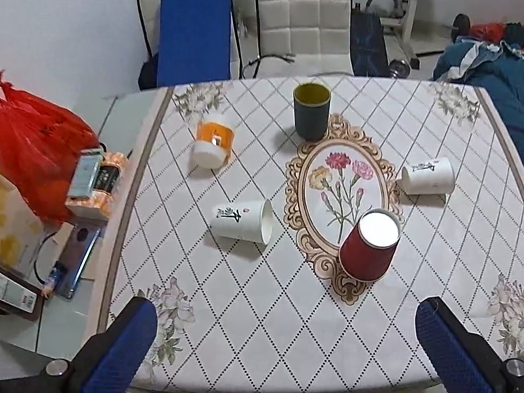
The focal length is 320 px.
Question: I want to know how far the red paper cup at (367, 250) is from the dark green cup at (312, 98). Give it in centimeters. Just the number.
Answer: 33

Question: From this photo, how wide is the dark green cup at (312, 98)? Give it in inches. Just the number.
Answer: 3

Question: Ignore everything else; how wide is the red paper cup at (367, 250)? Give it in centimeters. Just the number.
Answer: 7

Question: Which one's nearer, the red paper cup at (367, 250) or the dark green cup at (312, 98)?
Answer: red paper cup

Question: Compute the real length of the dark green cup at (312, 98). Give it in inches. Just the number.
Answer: 5

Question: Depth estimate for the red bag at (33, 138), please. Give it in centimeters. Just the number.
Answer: 50

